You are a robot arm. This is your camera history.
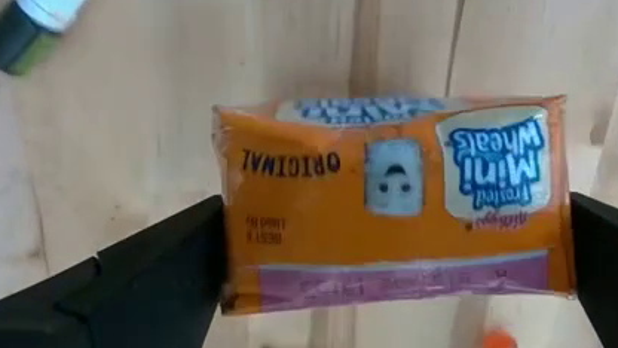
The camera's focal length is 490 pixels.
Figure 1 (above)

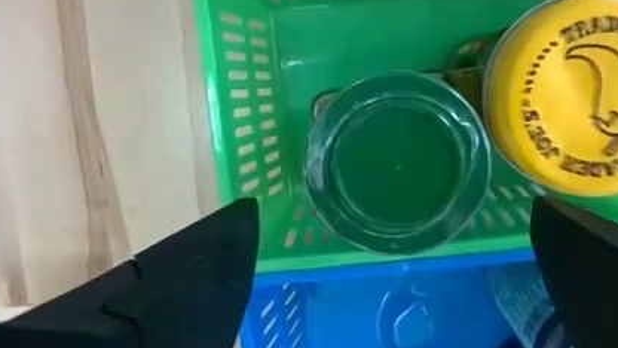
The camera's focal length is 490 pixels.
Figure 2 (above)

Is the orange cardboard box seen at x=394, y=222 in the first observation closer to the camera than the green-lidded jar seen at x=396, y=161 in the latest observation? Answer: Yep
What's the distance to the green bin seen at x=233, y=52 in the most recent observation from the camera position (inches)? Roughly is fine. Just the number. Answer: 7
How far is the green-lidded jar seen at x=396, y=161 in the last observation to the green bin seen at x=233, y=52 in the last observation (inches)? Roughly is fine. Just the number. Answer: 4
